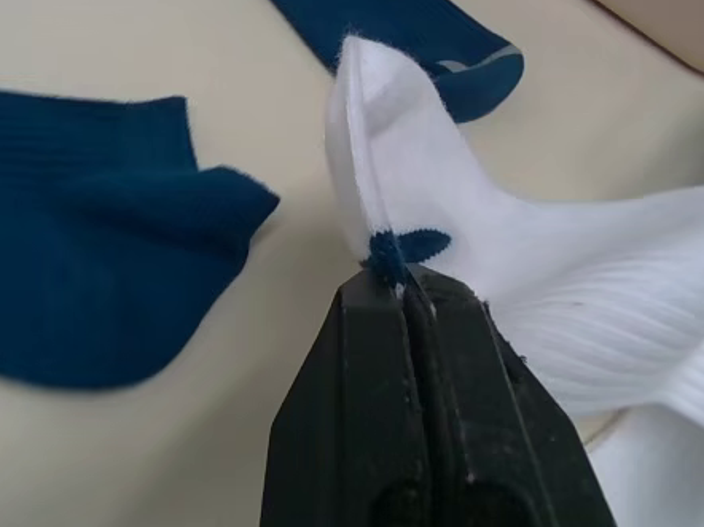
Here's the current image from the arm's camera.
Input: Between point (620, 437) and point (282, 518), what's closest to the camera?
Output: point (282, 518)
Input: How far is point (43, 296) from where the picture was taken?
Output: ~5.7 inches
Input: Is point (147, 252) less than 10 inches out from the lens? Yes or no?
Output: yes
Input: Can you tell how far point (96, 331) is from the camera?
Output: ~5.7 inches
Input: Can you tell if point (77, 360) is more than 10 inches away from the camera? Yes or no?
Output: no
